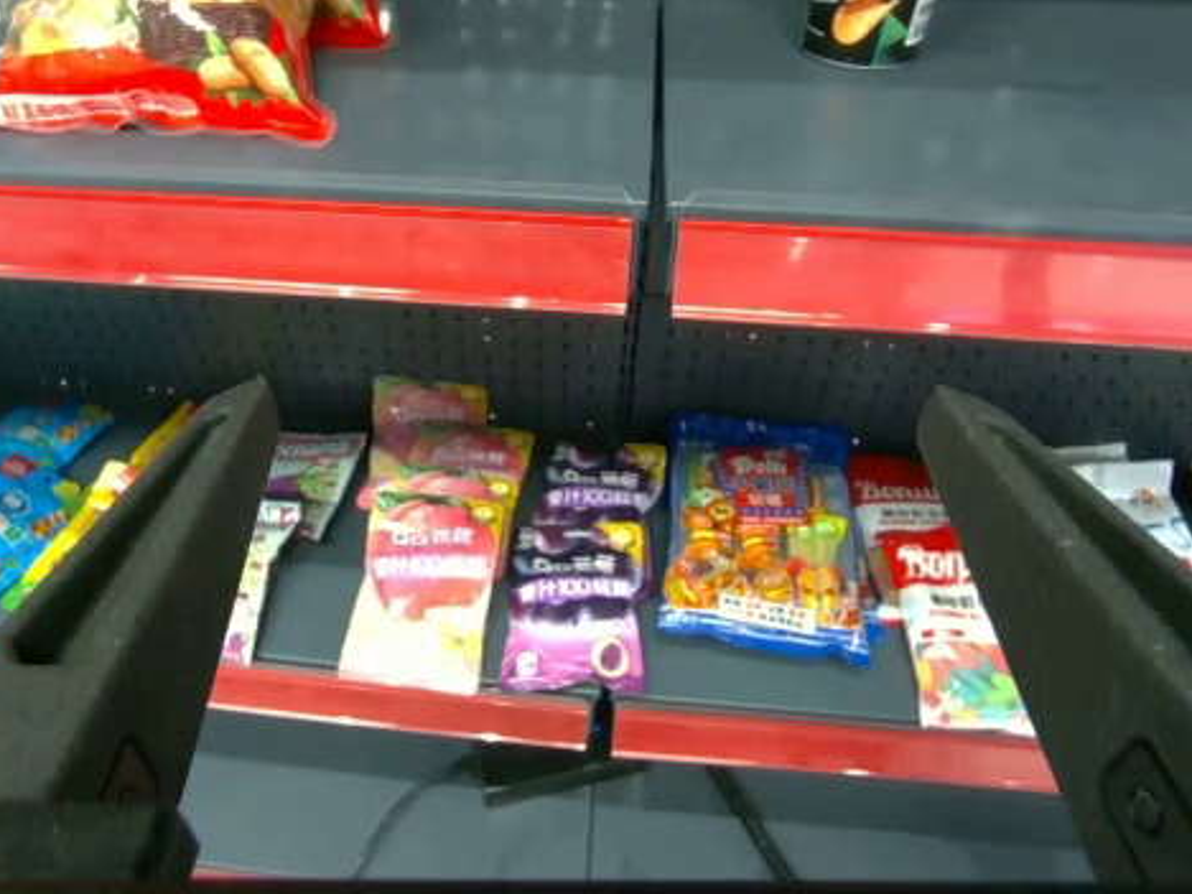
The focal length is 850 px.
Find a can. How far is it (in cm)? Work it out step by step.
Pixel: (839, 36)
Endpoints: (806, 22), (928, 22)
Apparent size = 928 - 806 = 122 px
Real size ≈ 6.1 cm
Depth = focal length * real size / apparent size = 850 * 6.1 / 122 = 42.5 cm
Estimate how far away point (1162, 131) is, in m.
0.402
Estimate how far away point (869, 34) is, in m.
0.441
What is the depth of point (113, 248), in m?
0.369
